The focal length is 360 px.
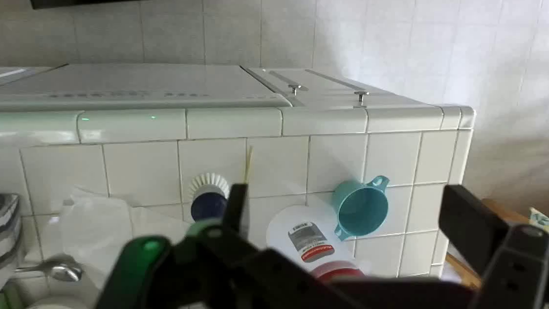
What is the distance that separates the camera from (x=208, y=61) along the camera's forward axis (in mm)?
1468

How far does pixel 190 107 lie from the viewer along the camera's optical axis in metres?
0.583

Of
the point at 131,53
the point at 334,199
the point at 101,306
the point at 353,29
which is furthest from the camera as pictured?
the point at 353,29

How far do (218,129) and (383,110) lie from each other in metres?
0.298

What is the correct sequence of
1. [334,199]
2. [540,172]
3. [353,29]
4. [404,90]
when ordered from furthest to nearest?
1. [540,172]
2. [404,90]
3. [353,29]
4. [334,199]

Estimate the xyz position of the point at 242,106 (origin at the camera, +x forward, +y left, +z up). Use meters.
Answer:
(0.617, 0.055, 0.083)

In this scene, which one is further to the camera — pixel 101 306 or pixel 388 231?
pixel 388 231

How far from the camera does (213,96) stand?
0.673 m

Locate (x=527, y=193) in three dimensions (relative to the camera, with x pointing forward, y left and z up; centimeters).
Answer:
(208.4, -148.3, -23.0)

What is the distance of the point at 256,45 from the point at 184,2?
317mm

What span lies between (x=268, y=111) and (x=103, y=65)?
931 millimetres

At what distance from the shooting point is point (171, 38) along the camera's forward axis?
4.629 feet

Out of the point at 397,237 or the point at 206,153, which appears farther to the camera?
the point at 397,237

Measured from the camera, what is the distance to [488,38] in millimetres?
1708

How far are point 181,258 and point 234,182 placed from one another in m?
0.506

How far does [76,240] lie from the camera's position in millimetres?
588

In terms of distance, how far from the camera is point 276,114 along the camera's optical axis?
59.9cm

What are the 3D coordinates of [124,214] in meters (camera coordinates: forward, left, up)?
(0.585, 0.243, -0.097)

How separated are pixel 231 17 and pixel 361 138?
0.995 meters

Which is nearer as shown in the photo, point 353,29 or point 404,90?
point 353,29

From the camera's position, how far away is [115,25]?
4.444 ft

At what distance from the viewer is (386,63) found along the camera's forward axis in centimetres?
163.9

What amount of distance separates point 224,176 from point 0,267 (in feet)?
1.077
